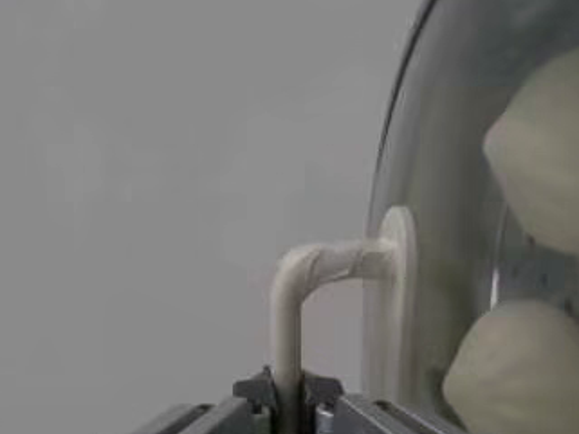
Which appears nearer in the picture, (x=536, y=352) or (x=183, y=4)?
(x=536, y=352)

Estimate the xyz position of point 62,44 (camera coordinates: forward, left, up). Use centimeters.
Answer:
(56.1, 21.8, 16.5)

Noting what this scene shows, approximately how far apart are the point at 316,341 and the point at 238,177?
16.9 cm

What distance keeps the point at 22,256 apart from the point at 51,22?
8.94 inches

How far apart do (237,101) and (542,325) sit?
383 millimetres

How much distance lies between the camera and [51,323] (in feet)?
1.687

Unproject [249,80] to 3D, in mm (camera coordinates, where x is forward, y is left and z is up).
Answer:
(576, 39, 131)

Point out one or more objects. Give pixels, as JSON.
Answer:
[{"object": "cover", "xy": [518, 258]}]

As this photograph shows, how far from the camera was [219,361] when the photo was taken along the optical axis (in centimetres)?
52.8

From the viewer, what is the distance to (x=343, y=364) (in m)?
0.548

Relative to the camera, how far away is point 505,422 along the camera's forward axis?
242mm

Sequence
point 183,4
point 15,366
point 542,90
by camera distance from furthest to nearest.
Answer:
point 183,4, point 15,366, point 542,90

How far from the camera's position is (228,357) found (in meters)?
0.530

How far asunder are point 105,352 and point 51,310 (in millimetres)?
61

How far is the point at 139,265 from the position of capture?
0.534m

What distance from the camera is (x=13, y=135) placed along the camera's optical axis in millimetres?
539

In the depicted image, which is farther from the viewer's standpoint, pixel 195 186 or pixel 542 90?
pixel 195 186

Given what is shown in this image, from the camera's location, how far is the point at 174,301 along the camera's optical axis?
1.746 ft
